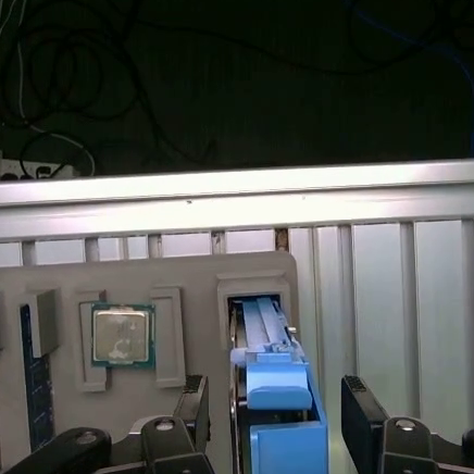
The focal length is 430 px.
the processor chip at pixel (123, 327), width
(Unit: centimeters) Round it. The processor chip at pixel (123, 327): about 3 centimeters.
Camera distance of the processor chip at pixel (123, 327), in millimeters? 250 millimeters or so.
